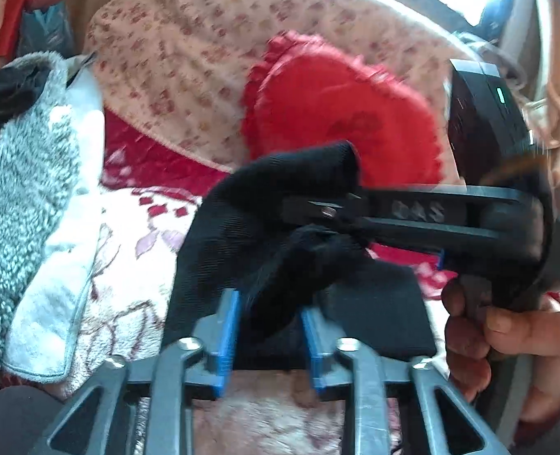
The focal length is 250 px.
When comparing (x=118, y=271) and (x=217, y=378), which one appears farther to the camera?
(x=118, y=271)

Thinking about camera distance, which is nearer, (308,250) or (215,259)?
(308,250)

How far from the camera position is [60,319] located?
0.486 ft

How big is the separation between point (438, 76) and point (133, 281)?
76.2 centimetres

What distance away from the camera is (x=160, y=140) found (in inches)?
15.12

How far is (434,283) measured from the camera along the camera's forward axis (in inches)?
13.15

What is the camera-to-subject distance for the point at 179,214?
0.980 ft

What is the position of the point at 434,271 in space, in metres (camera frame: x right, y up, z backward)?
(0.255, -0.069, -0.355)

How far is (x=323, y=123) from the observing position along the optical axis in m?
0.395

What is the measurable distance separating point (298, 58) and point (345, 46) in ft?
0.656

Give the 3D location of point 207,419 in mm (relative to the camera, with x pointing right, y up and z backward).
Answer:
(-55, -149, -150)

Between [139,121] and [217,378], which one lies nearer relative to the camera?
[217,378]

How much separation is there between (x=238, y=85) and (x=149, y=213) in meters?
0.347

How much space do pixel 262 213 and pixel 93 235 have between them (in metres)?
0.214

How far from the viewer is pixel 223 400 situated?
0.163 m

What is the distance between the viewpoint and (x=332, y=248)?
0.099 m

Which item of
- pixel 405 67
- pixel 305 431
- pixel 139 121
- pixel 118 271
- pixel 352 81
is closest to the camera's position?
pixel 305 431

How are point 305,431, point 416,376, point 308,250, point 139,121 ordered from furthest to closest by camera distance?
point 139,121, point 305,431, point 308,250, point 416,376

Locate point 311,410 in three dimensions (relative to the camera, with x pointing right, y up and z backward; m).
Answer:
(0.029, -0.155, -0.174)

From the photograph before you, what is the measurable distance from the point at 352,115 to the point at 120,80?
0.531m

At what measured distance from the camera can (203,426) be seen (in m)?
0.145

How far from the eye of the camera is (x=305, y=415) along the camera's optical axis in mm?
170

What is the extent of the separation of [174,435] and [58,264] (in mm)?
237
